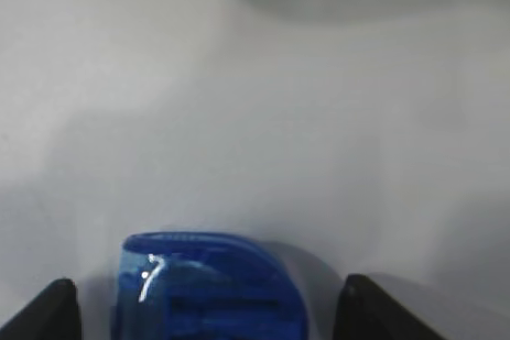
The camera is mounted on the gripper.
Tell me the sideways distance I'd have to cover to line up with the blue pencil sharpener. Roughly 0.1 centimetres to the right for the blue pencil sharpener.
